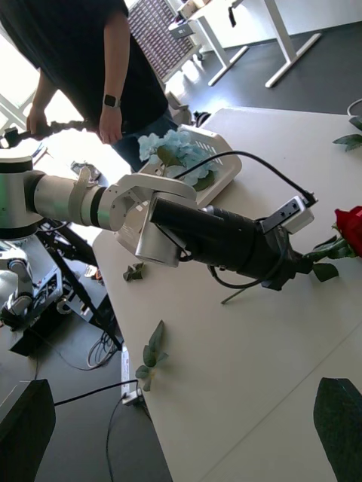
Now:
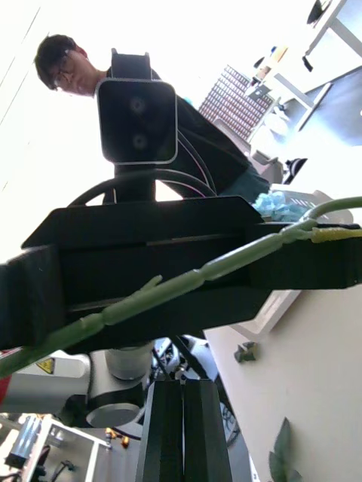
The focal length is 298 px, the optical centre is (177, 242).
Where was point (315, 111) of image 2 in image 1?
[229, 71]
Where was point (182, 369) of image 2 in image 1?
[65, 299]
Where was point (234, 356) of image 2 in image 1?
[123, 276]
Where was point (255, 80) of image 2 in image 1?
[180, 16]
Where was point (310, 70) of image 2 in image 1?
[233, 25]
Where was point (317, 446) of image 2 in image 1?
[183, 337]
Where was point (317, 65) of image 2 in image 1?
[240, 22]
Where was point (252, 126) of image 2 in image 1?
[168, 67]
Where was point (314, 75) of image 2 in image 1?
[235, 33]
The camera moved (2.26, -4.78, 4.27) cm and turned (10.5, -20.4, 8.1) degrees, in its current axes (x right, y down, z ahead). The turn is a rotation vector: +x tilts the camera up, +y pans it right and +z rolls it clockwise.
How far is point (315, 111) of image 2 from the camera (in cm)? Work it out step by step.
Same point in image 1: (229, 71)
Lens distortion: small
Without the rotation = (229, 71) rotated by (-10.5, 20.4, -8.1) degrees = (317, 110)
Parallax in x = 317 - 315 = 2 px, too small to triangulate
Depth ~ 313.1 cm
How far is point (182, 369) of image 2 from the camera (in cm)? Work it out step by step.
Same point in image 1: (65, 299)
Lens distortion: small
Without the rotation = (65, 299) rotated by (-10.5, 20.4, -8.1) degrees = (186, 361)
Parallax in y = 361 - 369 = -8 px, too small to triangulate
Depth ~ 229.1 cm
